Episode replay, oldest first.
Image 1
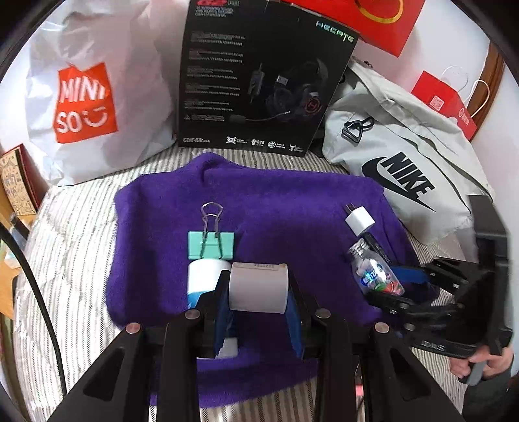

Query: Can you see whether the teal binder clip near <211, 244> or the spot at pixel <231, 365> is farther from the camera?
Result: The teal binder clip near <211, 244> is further.
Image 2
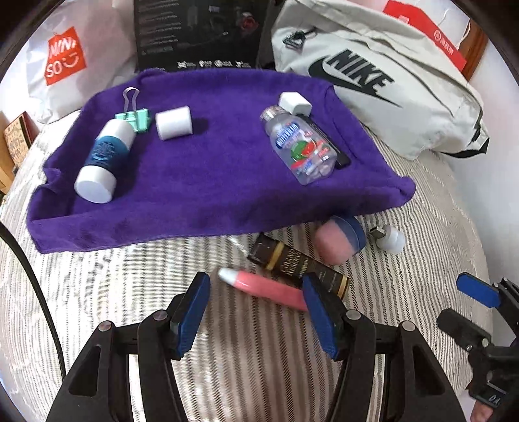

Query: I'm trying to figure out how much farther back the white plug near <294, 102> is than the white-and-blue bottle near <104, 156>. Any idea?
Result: My estimate is 73 mm.
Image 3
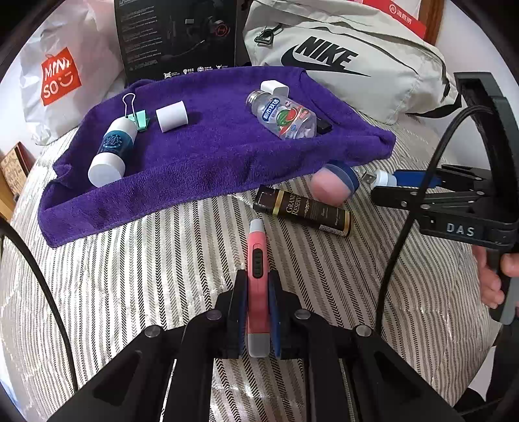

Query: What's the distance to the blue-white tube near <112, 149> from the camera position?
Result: 131 mm, roughly.
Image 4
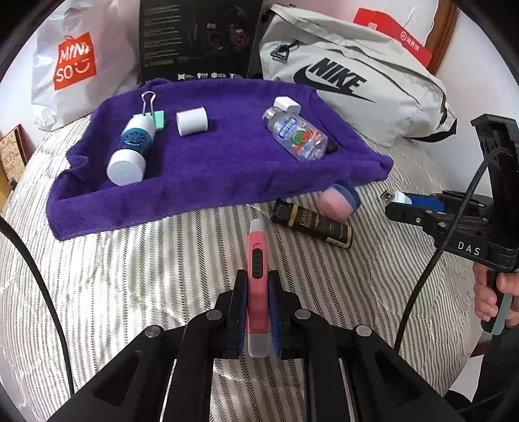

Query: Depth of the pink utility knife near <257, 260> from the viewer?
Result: Roughly 117 mm from the viewpoint.
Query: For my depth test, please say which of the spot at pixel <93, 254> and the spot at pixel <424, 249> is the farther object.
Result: It would be the spot at pixel <424, 249>.
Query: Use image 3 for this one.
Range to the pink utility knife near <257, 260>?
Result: 116 mm, roughly.
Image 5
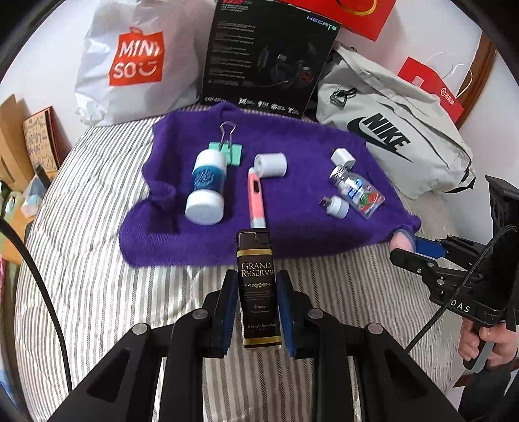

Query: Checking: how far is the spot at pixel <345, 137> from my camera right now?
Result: The depth is 312 mm.
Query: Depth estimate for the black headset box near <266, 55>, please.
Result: Depth: 246 mm.
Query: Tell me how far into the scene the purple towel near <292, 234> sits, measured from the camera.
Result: It's about 170 mm away.
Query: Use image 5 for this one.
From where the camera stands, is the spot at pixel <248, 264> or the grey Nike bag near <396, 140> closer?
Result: The spot at pixel <248, 264> is closer.
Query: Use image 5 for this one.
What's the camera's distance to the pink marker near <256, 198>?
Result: Roughly 204 mm from the viewpoint.
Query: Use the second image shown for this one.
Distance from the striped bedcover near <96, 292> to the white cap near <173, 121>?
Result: Somewhere around 158 mm.
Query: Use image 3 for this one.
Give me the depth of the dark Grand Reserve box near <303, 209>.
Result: About 143 mm from the camera.
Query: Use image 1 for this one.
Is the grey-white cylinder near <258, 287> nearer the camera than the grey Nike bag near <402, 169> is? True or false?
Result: True
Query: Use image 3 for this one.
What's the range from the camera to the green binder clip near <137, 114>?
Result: It's roughly 180 mm from the lens.
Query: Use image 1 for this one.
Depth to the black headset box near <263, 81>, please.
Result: That's 201 mm.
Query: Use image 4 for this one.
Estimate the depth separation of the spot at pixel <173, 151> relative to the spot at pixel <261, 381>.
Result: Depth difference is 83 mm.
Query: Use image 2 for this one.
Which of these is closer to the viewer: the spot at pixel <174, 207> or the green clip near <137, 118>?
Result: The spot at pixel <174, 207> sits closer.
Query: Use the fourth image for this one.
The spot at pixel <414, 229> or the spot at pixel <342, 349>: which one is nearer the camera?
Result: That would be the spot at pixel <342, 349>.
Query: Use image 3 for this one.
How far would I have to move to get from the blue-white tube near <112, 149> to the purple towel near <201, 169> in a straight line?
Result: About 93 mm.
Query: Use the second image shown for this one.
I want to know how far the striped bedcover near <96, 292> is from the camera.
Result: It's 108 mm away.
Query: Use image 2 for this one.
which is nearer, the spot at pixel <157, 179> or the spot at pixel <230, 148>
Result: The spot at pixel <157, 179> is closer to the camera.
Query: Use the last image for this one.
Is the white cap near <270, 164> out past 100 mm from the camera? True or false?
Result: True
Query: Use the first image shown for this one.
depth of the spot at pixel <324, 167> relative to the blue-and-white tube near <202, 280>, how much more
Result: The spot at pixel <324, 167> sits 181 mm further back.
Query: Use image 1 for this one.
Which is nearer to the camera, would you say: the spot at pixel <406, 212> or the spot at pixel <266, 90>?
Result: The spot at pixel <266, 90> is closer to the camera.
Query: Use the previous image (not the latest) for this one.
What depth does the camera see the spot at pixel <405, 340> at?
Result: Around 126 mm.
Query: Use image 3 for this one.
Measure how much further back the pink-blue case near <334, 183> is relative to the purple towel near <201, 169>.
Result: Looks like 21 mm.
